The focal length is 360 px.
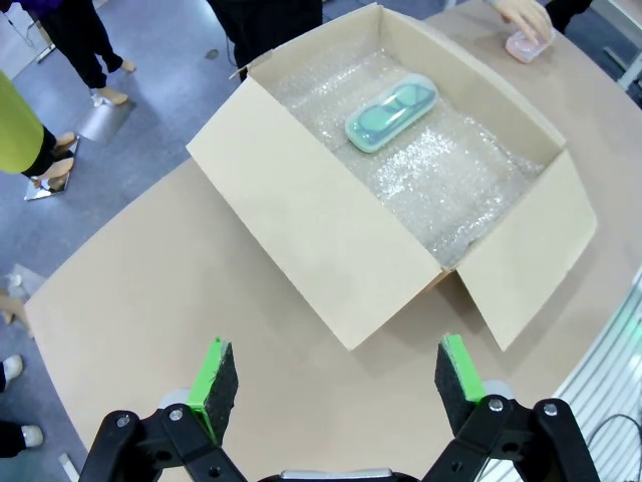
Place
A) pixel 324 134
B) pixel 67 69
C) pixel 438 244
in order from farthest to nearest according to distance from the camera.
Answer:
pixel 67 69 → pixel 324 134 → pixel 438 244

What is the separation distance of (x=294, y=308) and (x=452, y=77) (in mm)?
407

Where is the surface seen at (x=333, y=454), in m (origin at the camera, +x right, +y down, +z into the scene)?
(0.015, 0.248, 0.385)

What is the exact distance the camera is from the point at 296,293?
0.45 meters

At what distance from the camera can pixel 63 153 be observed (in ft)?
5.23

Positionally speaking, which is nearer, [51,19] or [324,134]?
[324,134]

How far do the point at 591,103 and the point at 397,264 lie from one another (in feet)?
1.91

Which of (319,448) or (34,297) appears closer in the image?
(319,448)

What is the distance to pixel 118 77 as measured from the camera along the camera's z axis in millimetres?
1805

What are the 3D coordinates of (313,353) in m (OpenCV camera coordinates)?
(-0.009, 0.129, 0.425)

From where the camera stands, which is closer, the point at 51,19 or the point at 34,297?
the point at 34,297

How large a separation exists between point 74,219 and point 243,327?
158.0cm

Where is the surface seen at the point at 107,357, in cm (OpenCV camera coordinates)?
(-29.5, 15.4, 42.7)

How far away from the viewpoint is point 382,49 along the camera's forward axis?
1.834 feet

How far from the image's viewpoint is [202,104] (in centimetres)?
168.3

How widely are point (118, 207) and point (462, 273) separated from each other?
1.62m

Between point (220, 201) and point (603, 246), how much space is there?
59.1cm

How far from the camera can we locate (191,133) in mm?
1629

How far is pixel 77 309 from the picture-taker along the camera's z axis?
45.0 cm

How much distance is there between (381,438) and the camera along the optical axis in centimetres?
38.9

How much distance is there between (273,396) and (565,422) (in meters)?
0.38

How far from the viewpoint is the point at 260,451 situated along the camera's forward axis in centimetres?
38.9

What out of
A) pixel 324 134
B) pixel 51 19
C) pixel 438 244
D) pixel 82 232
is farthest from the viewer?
pixel 82 232
